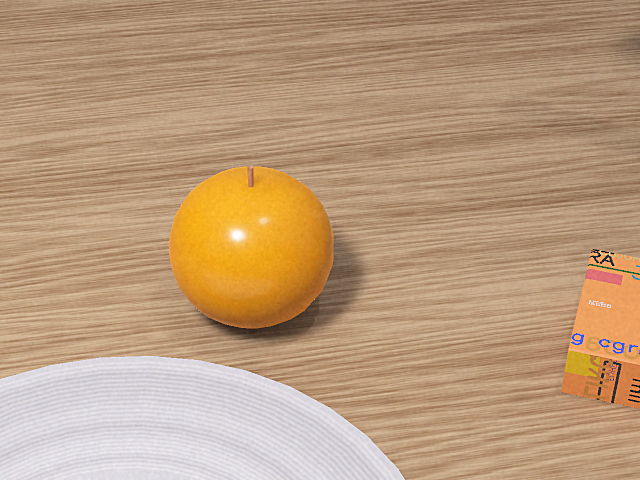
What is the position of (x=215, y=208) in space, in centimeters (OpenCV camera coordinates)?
(-4.5, -1.4, 60.4)

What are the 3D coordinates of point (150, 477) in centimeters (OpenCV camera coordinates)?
(-6.8, 9.6, 56.3)

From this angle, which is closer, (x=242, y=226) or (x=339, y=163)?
(x=242, y=226)

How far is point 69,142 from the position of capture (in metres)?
0.755

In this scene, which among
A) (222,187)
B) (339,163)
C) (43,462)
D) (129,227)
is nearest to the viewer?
(43,462)

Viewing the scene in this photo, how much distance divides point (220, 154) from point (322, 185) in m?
0.061

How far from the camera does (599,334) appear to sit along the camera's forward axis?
0.602 m

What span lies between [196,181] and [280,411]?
0.189m

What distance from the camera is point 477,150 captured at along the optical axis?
2.479ft

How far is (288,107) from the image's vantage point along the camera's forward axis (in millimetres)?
786

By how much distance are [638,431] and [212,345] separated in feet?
0.627

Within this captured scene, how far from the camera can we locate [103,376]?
59.1 centimetres

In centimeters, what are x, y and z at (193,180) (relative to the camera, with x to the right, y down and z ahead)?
(-6.6, -3.1, 73.0)

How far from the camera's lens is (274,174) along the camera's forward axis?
0.621 meters

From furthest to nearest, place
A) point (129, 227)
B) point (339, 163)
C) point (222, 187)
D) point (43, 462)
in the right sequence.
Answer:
point (339, 163) > point (129, 227) > point (222, 187) > point (43, 462)

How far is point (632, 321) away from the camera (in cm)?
60.9

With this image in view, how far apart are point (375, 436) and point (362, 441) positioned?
28 millimetres

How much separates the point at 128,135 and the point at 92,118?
2.7cm

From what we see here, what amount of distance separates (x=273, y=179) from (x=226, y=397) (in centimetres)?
10.0

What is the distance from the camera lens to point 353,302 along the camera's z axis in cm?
65.6

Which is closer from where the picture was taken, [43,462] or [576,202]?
[43,462]

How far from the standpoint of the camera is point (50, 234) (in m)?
0.692

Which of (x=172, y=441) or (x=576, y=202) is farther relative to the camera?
(x=576, y=202)
